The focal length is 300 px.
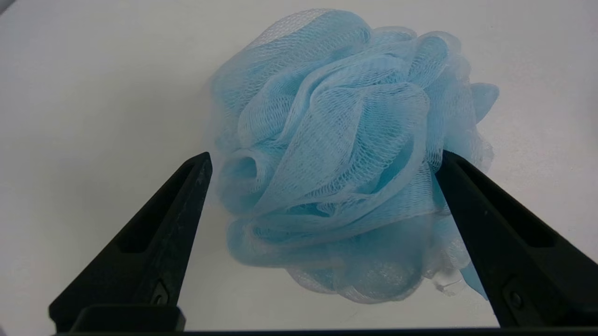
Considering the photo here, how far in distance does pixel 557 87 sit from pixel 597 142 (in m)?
0.042

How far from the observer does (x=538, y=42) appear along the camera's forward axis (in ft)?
0.609

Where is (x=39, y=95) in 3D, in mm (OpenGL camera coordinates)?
(-214, 61, -246)

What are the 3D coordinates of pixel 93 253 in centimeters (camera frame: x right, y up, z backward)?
(-17.4, -7.1, -25.2)

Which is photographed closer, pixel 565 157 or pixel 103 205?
pixel 565 157

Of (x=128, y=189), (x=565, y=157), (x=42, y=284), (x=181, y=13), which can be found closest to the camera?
(x=565, y=157)

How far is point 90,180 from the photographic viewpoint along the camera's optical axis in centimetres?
24.6

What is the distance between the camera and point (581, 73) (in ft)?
0.602

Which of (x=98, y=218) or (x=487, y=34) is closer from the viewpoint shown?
(x=487, y=34)

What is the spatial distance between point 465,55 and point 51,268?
36.7 cm

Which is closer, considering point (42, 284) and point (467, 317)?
point (467, 317)

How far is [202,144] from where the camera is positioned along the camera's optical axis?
8.91 inches

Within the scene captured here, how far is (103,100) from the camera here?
237 mm

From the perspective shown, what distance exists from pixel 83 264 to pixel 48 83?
0.153 m

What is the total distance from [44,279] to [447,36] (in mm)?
370

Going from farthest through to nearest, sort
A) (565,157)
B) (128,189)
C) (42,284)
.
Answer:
(42,284) → (128,189) → (565,157)

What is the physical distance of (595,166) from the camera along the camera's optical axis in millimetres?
187

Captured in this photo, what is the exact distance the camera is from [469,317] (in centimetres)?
20.8

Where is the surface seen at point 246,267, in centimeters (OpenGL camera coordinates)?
(-4.0, -7.5, -23.1)

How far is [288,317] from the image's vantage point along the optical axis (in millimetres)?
229

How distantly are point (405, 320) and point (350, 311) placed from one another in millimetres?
40

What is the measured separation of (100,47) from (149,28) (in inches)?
1.75

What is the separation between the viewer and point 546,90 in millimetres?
187
